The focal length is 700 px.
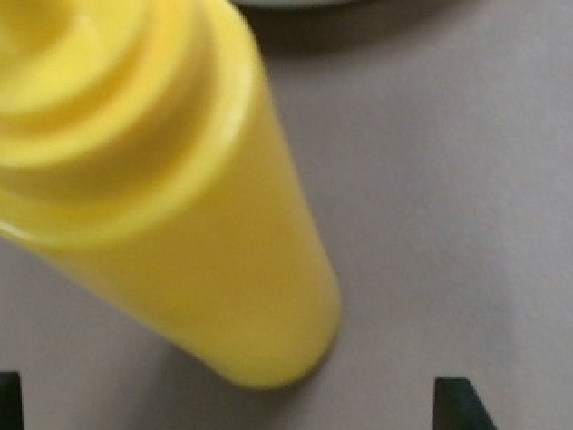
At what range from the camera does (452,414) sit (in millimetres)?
135

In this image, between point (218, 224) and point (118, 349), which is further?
point (118, 349)

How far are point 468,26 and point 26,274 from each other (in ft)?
0.58

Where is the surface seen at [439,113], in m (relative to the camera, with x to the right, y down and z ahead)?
(0.052, -0.035, 0.237)

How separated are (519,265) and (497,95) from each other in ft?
0.19

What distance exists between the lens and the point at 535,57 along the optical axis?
23.7 cm

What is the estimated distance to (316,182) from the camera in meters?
0.24

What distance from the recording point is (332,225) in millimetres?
229

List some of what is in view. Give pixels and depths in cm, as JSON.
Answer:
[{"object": "yellow bottle", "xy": [151, 209], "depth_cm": 9.0}]

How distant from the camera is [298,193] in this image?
135 millimetres

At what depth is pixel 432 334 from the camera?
21.2 centimetres

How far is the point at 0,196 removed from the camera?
0.299ft

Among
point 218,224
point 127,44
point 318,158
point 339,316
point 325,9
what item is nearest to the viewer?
point 127,44

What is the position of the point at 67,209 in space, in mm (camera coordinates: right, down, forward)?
(-28, -1, 90)

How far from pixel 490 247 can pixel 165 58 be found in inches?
6.27

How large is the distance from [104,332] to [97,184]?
0.15m

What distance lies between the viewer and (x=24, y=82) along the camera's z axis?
0.264ft

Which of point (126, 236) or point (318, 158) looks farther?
point (318, 158)
